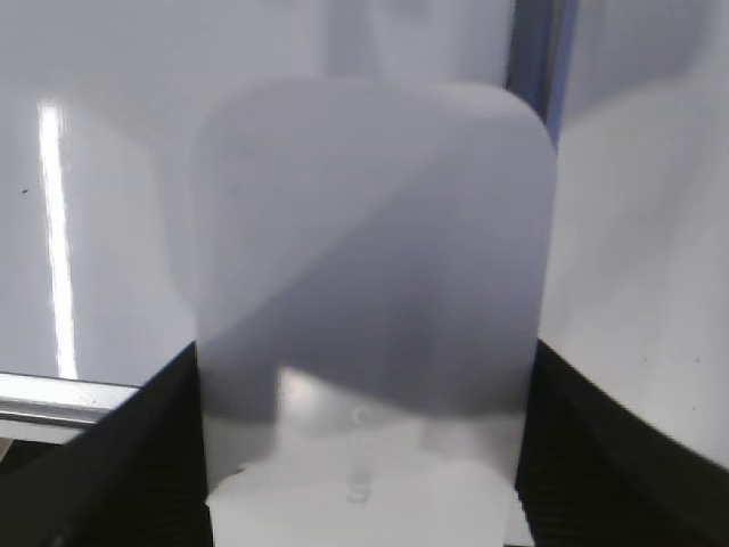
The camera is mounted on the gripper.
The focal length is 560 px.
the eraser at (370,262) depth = 10.5 cm.
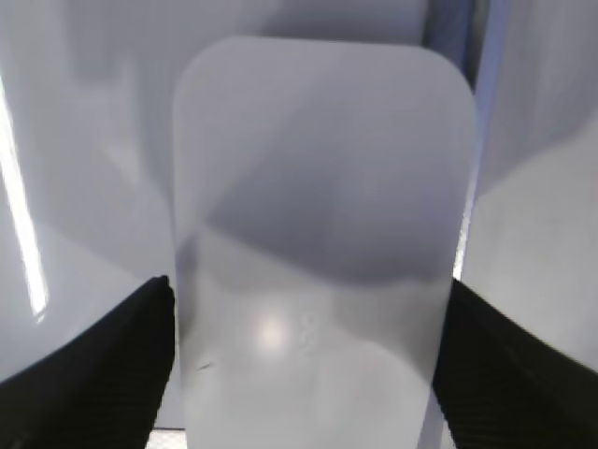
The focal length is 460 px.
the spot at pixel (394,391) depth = 11.4 cm.
